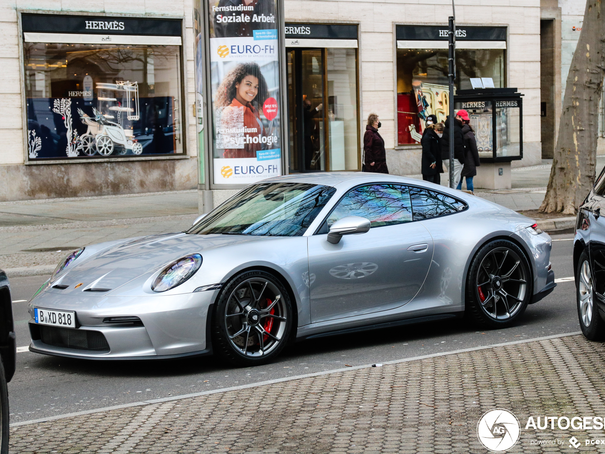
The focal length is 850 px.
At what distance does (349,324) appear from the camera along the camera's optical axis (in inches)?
245

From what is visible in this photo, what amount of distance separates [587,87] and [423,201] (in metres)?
9.11

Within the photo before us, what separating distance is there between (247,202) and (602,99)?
24.8m

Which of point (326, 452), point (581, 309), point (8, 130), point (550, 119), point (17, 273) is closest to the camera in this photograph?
point (326, 452)

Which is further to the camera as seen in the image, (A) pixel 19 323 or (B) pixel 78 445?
(A) pixel 19 323

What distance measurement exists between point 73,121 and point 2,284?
56.1 ft

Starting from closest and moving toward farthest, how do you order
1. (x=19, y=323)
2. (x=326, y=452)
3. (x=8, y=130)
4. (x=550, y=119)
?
(x=326, y=452), (x=19, y=323), (x=8, y=130), (x=550, y=119)

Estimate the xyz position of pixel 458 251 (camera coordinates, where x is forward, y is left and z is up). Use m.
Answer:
(6.68, -1.23, -0.19)

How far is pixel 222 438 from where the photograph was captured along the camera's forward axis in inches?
165

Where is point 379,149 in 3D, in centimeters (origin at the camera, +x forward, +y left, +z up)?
(1612, -146, 147)

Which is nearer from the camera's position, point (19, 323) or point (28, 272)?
point (19, 323)

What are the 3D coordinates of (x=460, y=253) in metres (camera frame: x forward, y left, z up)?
(6.69, -1.25, -0.21)

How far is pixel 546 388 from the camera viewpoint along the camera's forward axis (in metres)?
4.78

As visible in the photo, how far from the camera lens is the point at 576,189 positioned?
49.9 feet

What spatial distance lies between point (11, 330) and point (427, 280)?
3496 mm

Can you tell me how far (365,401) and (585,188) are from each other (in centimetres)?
1163

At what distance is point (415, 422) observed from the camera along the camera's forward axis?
4.30m

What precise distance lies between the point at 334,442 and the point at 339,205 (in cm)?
265

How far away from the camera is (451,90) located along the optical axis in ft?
50.3

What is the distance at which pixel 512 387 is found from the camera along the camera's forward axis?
4.84 m

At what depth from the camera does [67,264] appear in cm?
647

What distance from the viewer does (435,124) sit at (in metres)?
17.4

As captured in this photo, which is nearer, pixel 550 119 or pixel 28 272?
pixel 28 272
